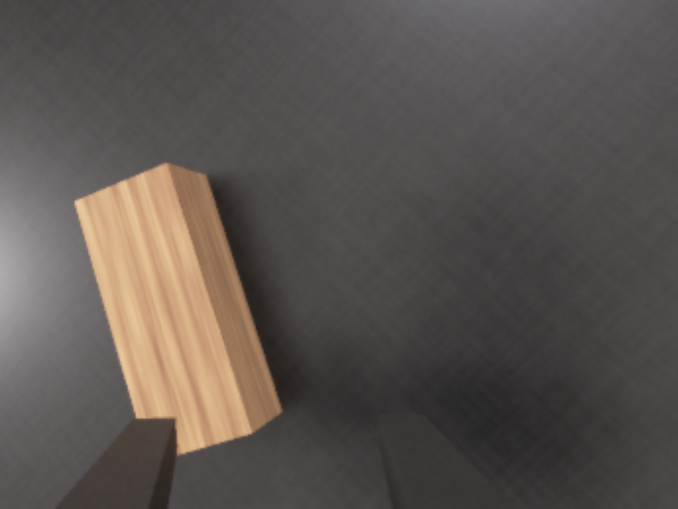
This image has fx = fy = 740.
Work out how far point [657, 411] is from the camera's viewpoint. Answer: 16.7 cm
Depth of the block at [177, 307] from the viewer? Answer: 16.1 cm
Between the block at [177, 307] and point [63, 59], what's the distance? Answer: 8.4 cm
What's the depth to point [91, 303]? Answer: 19.2 cm
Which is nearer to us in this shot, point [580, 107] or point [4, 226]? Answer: point [580, 107]
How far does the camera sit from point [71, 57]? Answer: 19.4 cm
